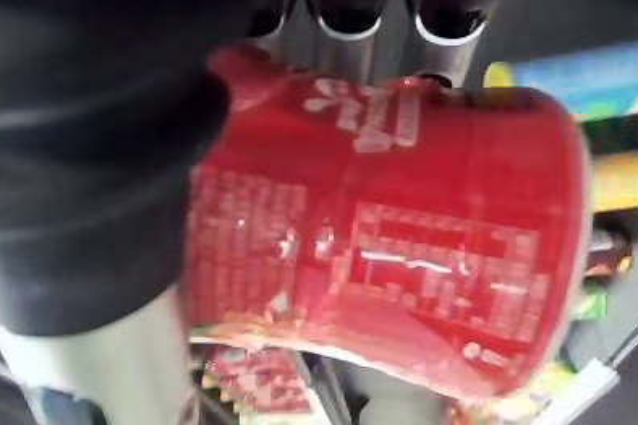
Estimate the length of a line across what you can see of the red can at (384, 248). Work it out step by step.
True span ≈ 5.8 cm
Opposite edges: (367, 363), (410, 79)
Span in the image = √((410 - 367)² + (363 - 79)²) = 287 px
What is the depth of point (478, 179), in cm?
8.7
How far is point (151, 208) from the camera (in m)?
0.066
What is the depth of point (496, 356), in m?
0.088
